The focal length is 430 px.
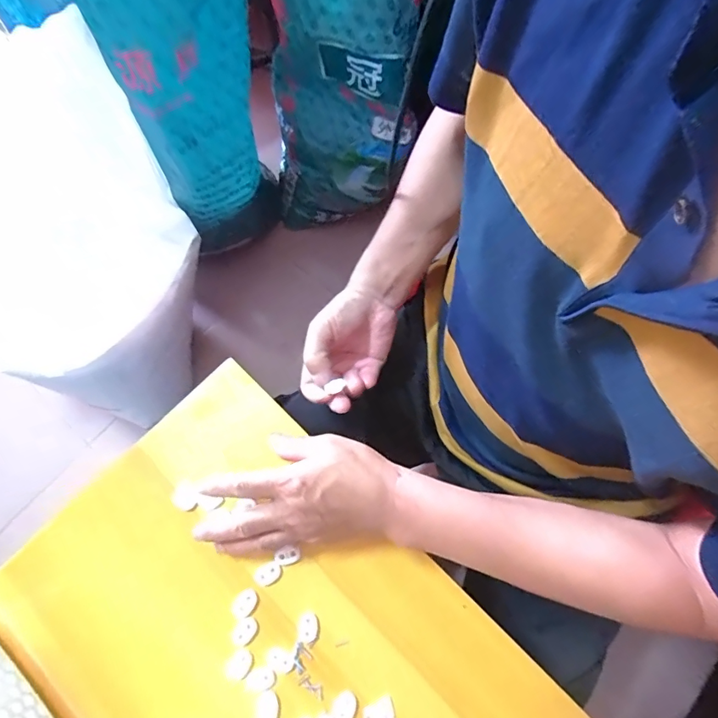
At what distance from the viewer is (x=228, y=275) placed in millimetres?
978

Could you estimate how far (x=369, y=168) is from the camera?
84.0 cm

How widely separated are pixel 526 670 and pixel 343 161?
2.689ft

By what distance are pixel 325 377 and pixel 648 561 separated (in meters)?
0.286

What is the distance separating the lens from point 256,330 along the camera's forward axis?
1065mm

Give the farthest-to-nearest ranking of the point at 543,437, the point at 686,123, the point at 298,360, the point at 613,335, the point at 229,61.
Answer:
the point at 298,360 > the point at 229,61 > the point at 543,437 > the point at 613,335 > the point at 686,123

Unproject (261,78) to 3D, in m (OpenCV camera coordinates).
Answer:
(-0.228, -0.655, 1.042)

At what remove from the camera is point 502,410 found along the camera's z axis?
365 mm

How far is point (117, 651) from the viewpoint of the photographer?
1.302ft

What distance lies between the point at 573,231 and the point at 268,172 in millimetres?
899

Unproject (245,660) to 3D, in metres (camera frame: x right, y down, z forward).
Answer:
(-0.097, 0.259, 0.367)

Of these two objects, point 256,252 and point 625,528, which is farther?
point 256,252

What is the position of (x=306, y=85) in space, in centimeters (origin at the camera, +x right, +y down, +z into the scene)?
(-9.0, -47.0, 76.6)

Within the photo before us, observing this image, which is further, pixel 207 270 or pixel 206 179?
pixel 207 270

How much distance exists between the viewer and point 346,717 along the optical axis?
0.353m

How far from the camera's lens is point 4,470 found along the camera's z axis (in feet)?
3.873

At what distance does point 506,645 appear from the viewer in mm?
369

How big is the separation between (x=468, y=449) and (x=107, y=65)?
24.40 inches

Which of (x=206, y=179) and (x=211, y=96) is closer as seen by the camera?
(x=211, y=96)

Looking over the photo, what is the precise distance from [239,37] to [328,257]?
53.7 centimetres

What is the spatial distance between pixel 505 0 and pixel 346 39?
0.522m

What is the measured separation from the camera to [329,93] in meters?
0.757

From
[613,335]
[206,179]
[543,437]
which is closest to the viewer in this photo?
[613,335]
